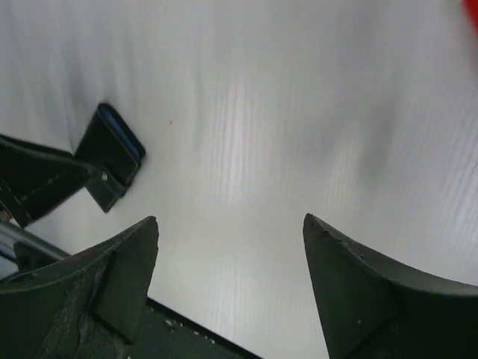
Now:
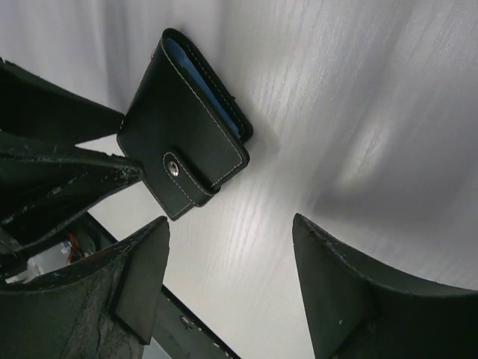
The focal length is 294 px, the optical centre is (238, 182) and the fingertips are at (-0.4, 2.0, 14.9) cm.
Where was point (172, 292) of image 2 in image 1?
[155, 300]
